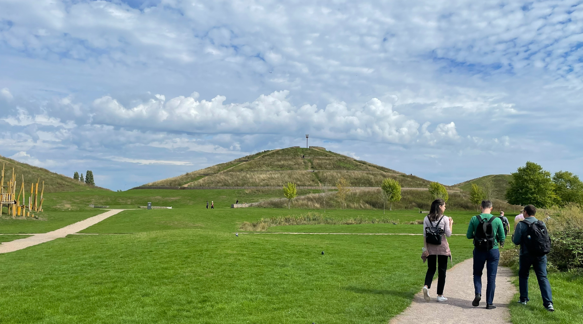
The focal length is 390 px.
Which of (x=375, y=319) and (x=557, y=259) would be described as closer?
(x=375, y=319)

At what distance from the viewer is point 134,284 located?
1026 centimetres

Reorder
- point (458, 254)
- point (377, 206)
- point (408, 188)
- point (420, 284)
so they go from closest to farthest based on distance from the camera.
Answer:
point (420, 284) < point (458, 254) < point (377, 206) < point (408, 188)

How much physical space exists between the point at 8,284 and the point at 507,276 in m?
14.2

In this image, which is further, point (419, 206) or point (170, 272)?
point (419, 206)

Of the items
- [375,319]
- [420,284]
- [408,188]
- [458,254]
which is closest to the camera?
[375,319]

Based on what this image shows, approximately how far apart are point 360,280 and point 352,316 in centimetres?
331

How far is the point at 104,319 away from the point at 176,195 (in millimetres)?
60449

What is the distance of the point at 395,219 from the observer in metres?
42.7

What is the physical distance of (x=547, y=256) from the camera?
39.4 feet

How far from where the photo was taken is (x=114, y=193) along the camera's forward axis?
6744cm

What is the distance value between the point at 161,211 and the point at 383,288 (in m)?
34.7

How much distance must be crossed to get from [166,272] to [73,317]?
347cm

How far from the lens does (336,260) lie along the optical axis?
13617 millimetres

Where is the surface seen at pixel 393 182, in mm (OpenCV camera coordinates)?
(15520, 3127, 59531)

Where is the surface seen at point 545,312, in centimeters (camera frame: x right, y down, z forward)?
(477, 283, 738)

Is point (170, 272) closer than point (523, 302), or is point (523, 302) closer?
point (523, 302)

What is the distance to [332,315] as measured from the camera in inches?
300

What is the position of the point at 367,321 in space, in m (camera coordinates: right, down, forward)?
(1.39, 2.91, 7.16)

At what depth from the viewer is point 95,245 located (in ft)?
54.4

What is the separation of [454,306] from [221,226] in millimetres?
27024

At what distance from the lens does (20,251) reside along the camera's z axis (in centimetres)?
1755

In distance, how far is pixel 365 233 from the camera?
2641 centimetres
